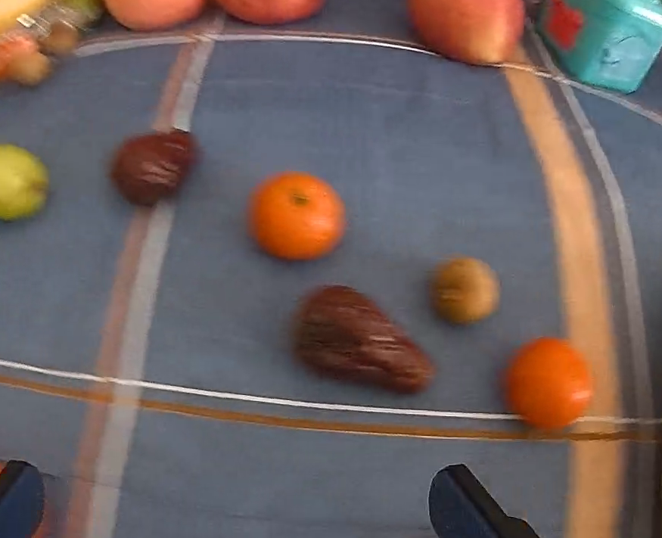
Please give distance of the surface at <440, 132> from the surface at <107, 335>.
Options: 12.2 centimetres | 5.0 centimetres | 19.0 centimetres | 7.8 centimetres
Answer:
19.0 centimetres
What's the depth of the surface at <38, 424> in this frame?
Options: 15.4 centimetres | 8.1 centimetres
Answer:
15.4 centimetres
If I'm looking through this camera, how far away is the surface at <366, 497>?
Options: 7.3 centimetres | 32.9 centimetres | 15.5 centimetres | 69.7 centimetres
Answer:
15.5 centimetres
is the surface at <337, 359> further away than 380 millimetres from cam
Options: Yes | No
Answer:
No
